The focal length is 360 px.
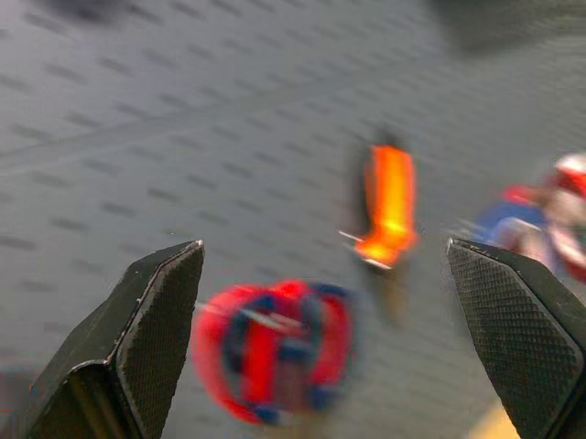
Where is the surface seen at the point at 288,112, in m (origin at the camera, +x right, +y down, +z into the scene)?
(-0.001, -0.082, 0.272)

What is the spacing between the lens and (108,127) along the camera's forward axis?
0.217m

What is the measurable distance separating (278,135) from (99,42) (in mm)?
126

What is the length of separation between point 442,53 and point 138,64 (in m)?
0.290

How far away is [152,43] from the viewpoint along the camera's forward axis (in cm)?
22.4

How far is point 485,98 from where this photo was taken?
0.400 metres

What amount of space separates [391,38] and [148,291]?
328mm

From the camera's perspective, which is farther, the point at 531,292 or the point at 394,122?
the point at 394,122

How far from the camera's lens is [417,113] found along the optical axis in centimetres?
34.1

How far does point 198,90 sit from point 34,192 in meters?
0.116

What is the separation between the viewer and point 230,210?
0.257 m

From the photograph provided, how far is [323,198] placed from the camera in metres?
0.289

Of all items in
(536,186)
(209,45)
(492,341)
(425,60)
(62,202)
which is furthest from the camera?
(536,186)

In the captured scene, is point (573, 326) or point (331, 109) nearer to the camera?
point (573, 326)

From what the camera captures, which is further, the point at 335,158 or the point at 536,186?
the point at 536,186

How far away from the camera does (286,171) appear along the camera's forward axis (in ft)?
0.897

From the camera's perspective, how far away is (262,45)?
0.258m

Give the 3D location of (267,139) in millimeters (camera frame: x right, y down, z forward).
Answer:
(-17, -60, 265)

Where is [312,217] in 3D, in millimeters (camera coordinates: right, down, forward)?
(17, -3, 285)

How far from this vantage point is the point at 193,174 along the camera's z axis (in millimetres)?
243

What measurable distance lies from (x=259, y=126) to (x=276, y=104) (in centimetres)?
2.2

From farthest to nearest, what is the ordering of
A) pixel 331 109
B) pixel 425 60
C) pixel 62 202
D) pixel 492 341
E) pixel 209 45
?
1. pixel 425 60
2. pixel 331 109
3. pixel 209 45
4. pixel 62 202
5. pixel 492 341

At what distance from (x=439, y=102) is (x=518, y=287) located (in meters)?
0.331
